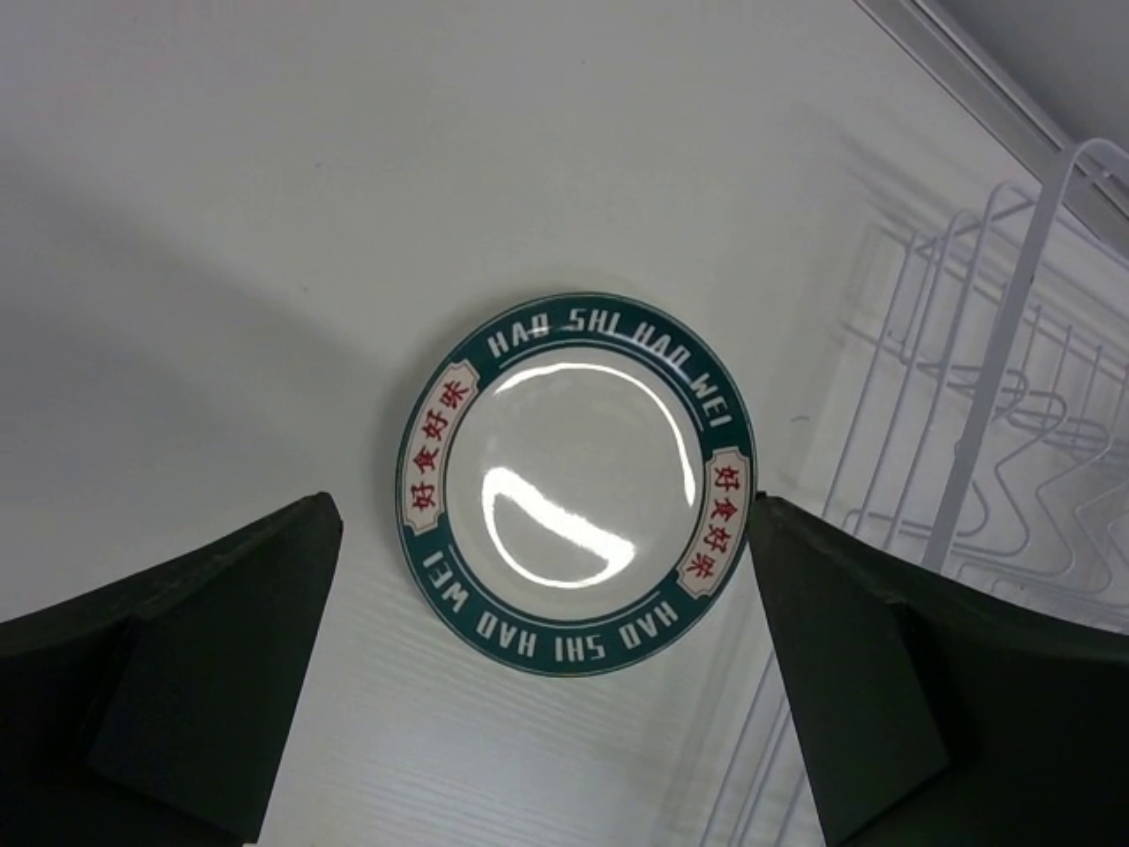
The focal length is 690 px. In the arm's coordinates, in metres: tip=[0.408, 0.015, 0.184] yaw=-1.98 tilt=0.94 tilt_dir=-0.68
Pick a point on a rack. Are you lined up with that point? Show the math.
Rack: at (1009, 486)
Where the gripper would land if lowered straight down: (422, 475)
Error right in the image ≈ 0.370 m
Error up in the image ≈ -0.015 m
Image right, in the arm's axes = (cos(yaw), sin(yaw)) = (cos(-1.98), sin(-1.98)) = (-0.398, -0.917)
Image up, in the arm's axes = (-sin(yaw), cos(yaw)) = (0.917, -0.398)
Move = error right × image right + error up × image up = 0.370 × (-0.398, -0.917) + (-0.015) × (0.917, -0.398) = (-0.161, -0.333) m
Goal = tip + move = (0.408, 0.015) + (-0.161, -0.333) = (0.247, -0.318) m
Distance to move = √((-0.161)² + (-0.333)²) = 0.370 m
Lined up (within 0.02 m)? 0.370 ≥ 0.02, so no
